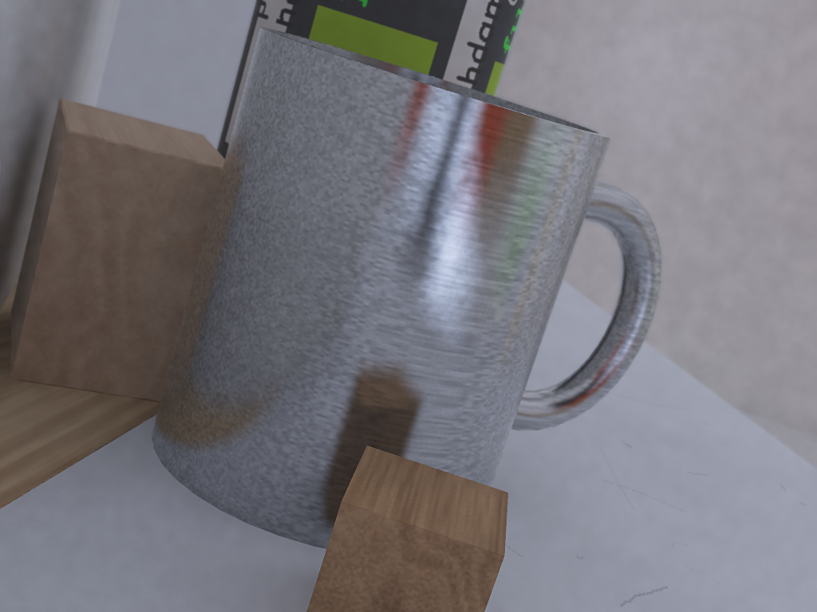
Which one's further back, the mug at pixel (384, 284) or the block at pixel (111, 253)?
the block

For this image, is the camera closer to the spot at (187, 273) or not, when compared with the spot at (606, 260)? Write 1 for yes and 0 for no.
1

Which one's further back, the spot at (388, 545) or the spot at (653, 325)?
the spot at (653, 325)

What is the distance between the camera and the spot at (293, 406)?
about 211 mm

